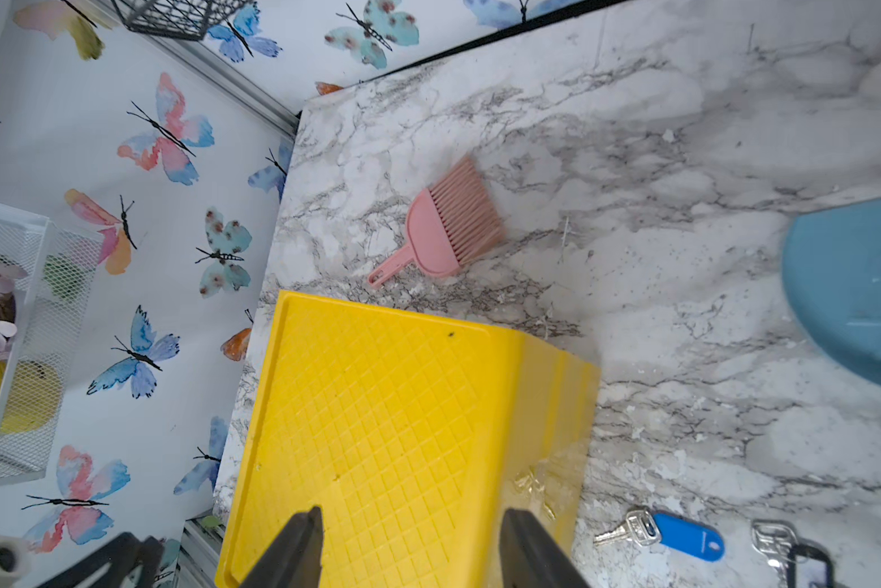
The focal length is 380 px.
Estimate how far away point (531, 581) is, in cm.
7.0
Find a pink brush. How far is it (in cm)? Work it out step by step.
Pixel: (452, 222)
Edge pixels: (372, 287), (487, 194)
Apparent size = √((487 − 372)² + (287 − 194)²) = 148 px
Real size ≈ 18.5 cm
Depth = focal length × real size ÷ apparent size = 380 × 18.5 ÷ 148 = 47.5 cm
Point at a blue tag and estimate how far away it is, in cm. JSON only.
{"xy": [686, 536], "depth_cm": 29.4}
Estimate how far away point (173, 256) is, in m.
0.64
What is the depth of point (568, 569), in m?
0.07
